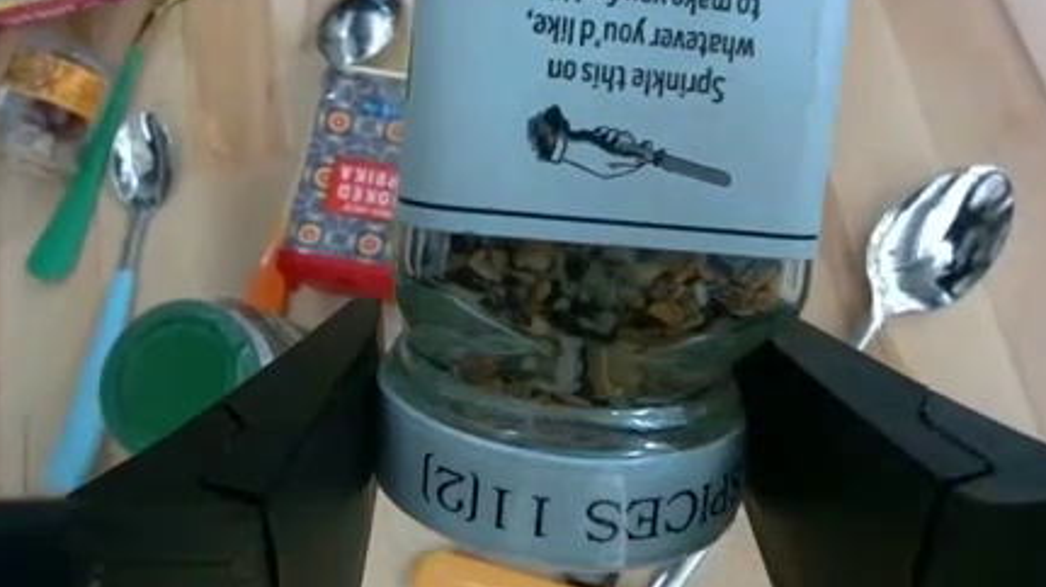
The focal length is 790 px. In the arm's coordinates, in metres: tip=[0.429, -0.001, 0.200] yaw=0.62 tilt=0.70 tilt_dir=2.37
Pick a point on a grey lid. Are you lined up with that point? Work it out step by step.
Grey lid: at (552, 498)
Where the gripper would land, going straight down: (567, 342)
Offset right in the picture ≈ 0.000 m
Offset up in the picture ≈ -0.019 m
Picture right, in the arm's axes = (cos(yaw), sin(yaw)) = (cos(0.62), sin(0.62)) = (0.814, 0.581)
Picture up, in the arm's axes = (-sin(yaw), cos(yaw)) = (-0.581, 0.814)
Move = offset right × picture right + offset up × picture up = 0.000 × (0.814, 0.581) + (-0.019) × (-0.581, 0.814) = (0.011, -0.015) m
Target = tip + move = (0.429, -0.001) + (0.011, -0.015) = (0.440, -0.016) m
Length of the move = √(0.011² + (-0.015)²) = 0.019 m
Lined up (within 0.02 m)? 0.019 < 0.02, so yes
